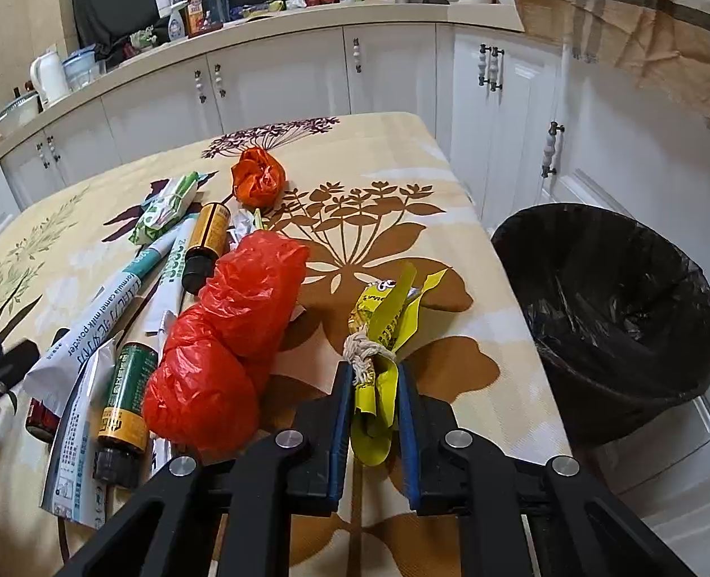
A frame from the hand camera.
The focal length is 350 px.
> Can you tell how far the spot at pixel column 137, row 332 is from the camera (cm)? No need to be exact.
It's about 18 cm away.
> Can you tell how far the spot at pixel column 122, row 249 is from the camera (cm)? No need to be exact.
It's about 25 cm away.
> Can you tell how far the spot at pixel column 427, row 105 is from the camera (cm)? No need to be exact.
It's about 106 cm away.
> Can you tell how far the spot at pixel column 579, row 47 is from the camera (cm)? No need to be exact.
It's about 34 cm away.
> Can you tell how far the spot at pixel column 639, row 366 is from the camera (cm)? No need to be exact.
It's about 30 cm away.
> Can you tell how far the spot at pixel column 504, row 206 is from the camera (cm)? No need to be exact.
It's about 85 cm away.
